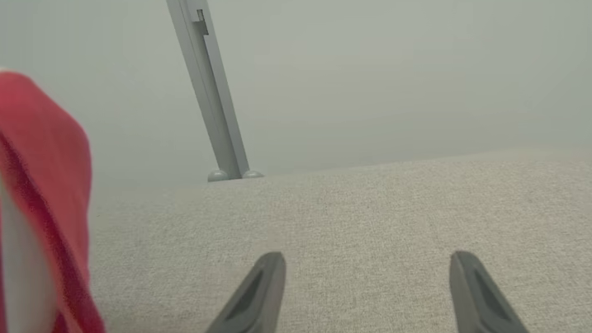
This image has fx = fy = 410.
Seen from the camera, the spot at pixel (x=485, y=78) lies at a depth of 65.8 centimeters.
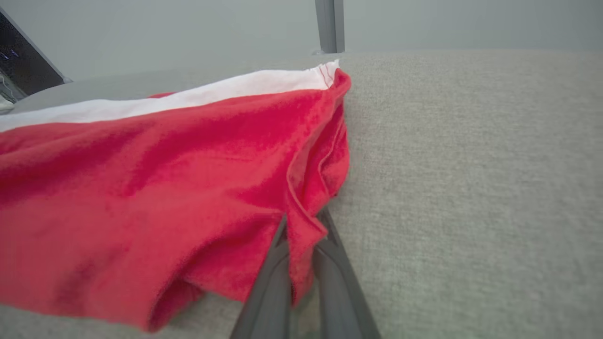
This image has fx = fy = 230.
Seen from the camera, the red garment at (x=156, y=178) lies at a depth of 14.0 centimeters.
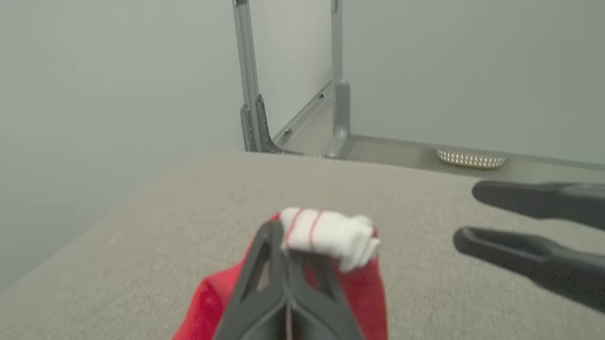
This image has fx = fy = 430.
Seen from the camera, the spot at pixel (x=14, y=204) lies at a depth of 61.4 centimeters.
